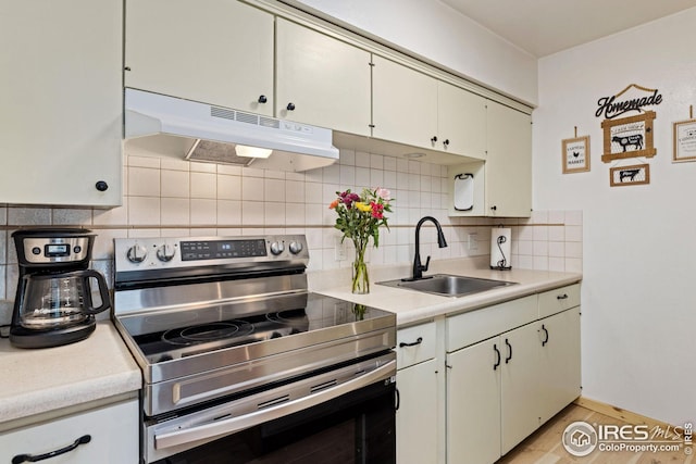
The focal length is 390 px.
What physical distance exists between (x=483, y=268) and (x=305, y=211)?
5.21ft

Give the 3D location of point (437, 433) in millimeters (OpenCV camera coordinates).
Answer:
(371, 831, 1593)

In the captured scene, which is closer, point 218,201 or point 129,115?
point 129,115

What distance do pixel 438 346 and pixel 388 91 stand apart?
1170 millimetres

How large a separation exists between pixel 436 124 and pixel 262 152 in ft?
3.48

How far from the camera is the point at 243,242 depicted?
1.58 meters

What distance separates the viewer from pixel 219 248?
5.00 feet

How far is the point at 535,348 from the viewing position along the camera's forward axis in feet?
6.97

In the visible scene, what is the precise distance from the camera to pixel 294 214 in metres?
1.85

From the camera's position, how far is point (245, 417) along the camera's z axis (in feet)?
3.17

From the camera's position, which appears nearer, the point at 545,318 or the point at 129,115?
the point at 129,115

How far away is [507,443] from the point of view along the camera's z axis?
1937mm

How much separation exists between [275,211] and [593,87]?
2223 mm

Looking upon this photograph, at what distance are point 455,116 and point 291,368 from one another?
1.68 m

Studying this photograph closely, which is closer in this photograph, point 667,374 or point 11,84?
point 11,84

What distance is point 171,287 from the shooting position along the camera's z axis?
1410 millimetres

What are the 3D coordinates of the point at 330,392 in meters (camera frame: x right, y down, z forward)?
(-0.05, 0.48, 1.14)

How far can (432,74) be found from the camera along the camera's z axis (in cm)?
203

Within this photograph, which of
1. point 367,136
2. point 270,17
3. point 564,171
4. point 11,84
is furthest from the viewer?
point 564,171

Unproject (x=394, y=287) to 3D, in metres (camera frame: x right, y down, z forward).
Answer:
(0.24, 0.29, 2.01)

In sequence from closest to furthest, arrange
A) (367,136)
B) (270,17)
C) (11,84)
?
(11,84)
(270,17)
(367,136)

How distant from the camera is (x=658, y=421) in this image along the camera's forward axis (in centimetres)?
225

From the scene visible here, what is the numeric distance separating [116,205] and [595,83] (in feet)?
9.18
